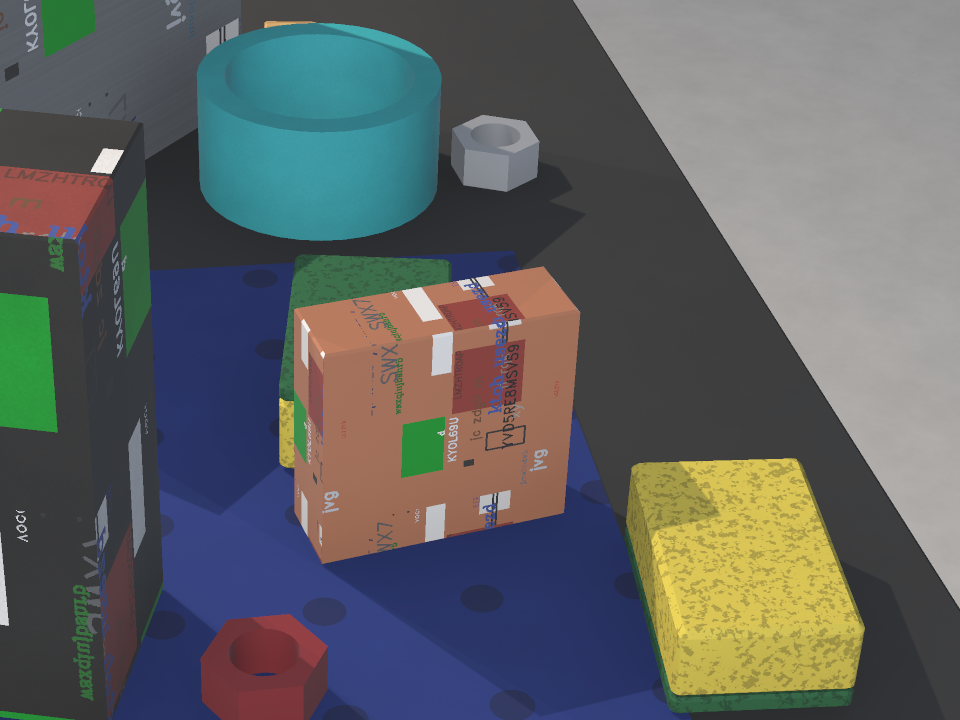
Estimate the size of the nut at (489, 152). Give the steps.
Actual size ≈ 3.6 cm
Edges: (451, 150), (537, 156)
Size in the image = √((537 − 451)² + (156 − 150)²) = 86 px
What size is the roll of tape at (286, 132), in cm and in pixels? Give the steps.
Actual size ≈ 9.5 cm
Edges: (198, 132), (438, 132)
Size in the image = 438 − 198 = 240 px
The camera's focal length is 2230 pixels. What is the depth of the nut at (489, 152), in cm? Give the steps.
Depth = focal length × actual size ÷ size in the image = 2230 × 3.6 ÷ 86 = 93.3 cm
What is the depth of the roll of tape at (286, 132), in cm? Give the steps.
Depth = focal length × actual size ÷ size in the image = 2230 × 9.5 ÷ 240 = 88.3 cm
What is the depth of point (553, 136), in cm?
96.1
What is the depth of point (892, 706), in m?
0.67
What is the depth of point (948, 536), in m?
2.00
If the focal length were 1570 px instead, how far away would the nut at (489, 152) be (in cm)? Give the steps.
Depth = focal length × actual size ÷ size in the image = 1570 × 3.6 ÷ 86 = 65.7 cm
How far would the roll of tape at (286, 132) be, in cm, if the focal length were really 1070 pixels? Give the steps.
Depth = focal length × actual size ÷ size in the image = 1070 × 9.5 ÷ 240 = 42.4 cm
